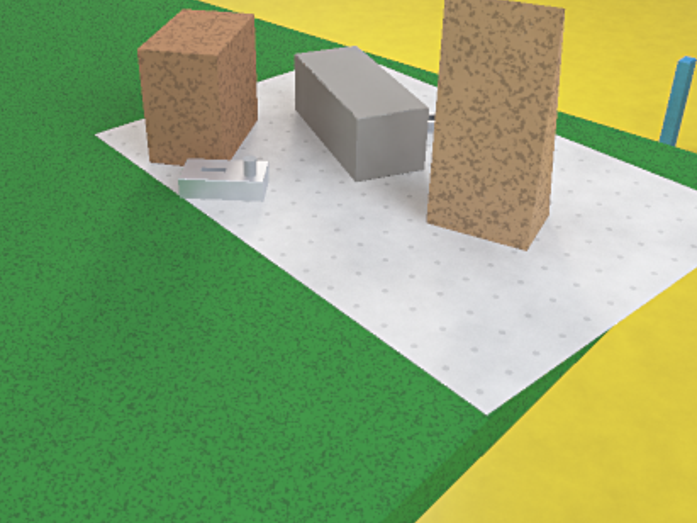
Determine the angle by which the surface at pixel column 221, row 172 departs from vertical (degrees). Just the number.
88
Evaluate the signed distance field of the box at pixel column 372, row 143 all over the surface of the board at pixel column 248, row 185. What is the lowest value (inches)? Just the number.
2.4
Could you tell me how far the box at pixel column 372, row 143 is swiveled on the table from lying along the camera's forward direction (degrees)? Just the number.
23
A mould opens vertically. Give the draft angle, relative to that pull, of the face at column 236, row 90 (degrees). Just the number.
0
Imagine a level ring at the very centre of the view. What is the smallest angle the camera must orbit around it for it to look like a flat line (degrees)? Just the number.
35
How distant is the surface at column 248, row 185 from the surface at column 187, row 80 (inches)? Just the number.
3.6
